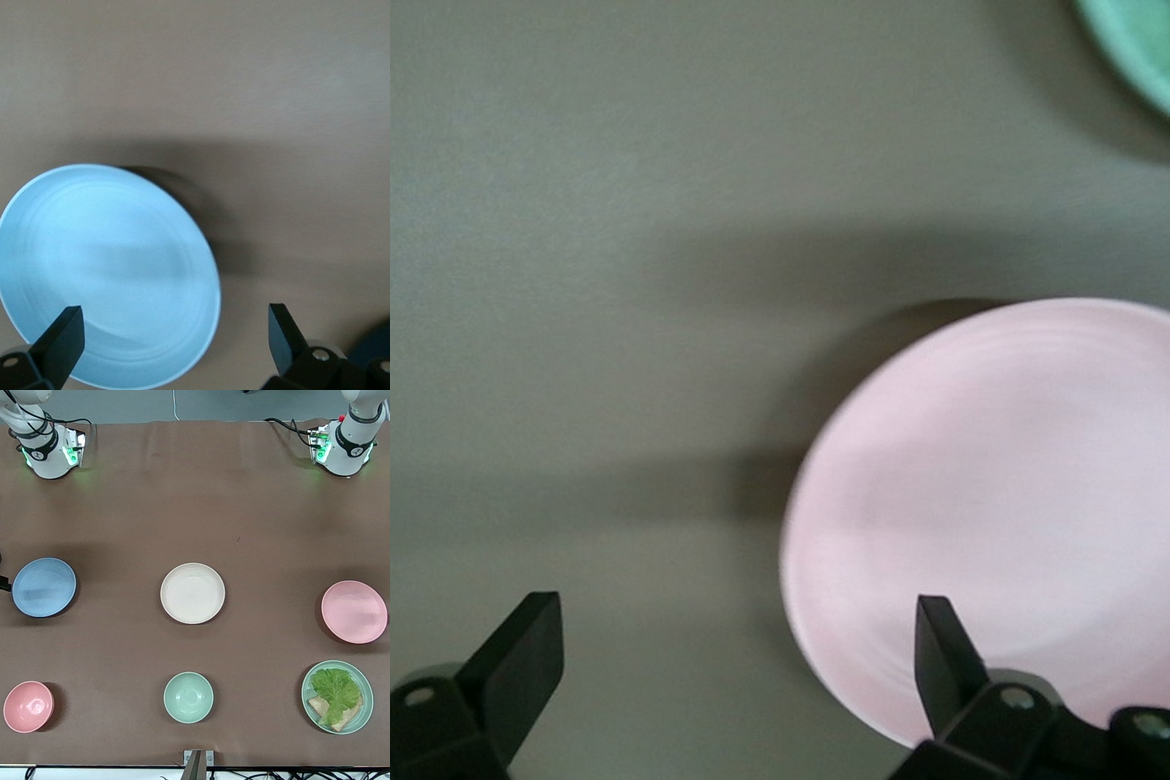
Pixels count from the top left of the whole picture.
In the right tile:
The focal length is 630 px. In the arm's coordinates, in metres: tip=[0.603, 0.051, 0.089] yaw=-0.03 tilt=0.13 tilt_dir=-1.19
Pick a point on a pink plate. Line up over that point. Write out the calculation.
Pink plate: pixel (1047, 502)
Where the gripper would land: (739, 502)
Error right in the picture ≈ 0.128 m
Error up in the picture ≈ -0.004 m
Picture right, in the arm's axes = (cos(yaw), sin(yaw)) = (cos(-0.03), sin(-0.03)) = (1.000, -0.030)
Picture up, in the arm's axes = (-sin(yaw), cos(yaw)) = (0.030, 1.000)
Move = error right * picture right + error up * picture up = 0.128 * (1.000, -0.030) + (-0.004) * (0.030, 1.000) = (0.128, -0.008) m
Goal = tip + move = (0.603, 0.051) + (0.128, -0.008) = (0.731, 0.043) m
Distance to move = sqrt(0.128^2 + (-0.008)^2) = 0.128 m
Lined up already (within 0.02 m)? 0.128 >= 0.02, so no
